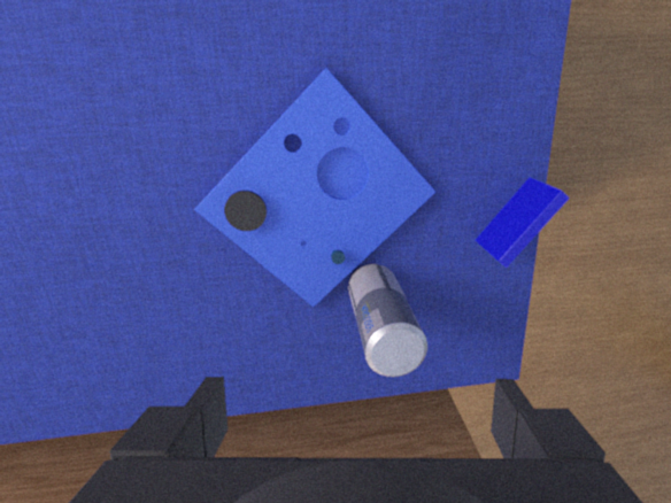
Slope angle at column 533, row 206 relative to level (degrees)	90 deg
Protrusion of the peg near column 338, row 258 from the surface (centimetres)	0.7 cm
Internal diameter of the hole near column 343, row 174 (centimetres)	5.1 cm
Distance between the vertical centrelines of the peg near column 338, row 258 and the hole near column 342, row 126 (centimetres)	12.8 cm
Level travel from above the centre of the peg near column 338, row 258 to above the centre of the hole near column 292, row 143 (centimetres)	12.0 cm
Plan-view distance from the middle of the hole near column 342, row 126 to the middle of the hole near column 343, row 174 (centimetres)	4.4 cm
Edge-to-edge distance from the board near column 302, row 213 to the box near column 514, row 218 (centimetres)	7.4 cm
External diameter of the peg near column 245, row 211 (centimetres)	3.9 cm
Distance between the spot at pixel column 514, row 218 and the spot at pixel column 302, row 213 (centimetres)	21.2 cm
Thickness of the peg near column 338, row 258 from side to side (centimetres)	1.4 cm
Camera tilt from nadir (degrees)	21 deg
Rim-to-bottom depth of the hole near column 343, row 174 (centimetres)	0.7 cm
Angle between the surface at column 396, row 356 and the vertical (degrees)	90 deg
